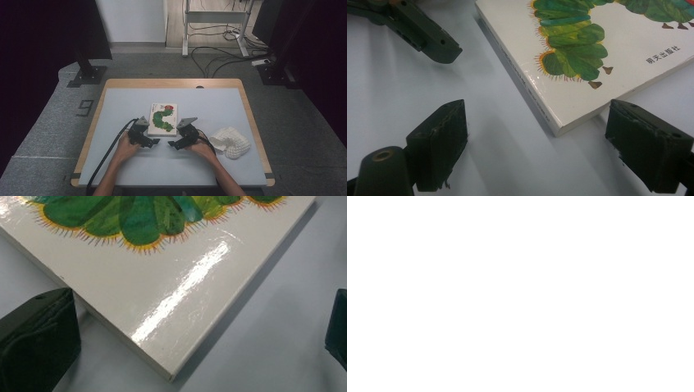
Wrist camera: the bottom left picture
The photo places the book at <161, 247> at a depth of 8.9 centimetres.
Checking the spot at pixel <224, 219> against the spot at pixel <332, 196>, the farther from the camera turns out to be the spot at pixel <332, 196>.
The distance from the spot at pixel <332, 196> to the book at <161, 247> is 11.7 centimetres.
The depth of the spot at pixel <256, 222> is 9.7 centimetres.
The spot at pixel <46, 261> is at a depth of 8.5 centimetres.
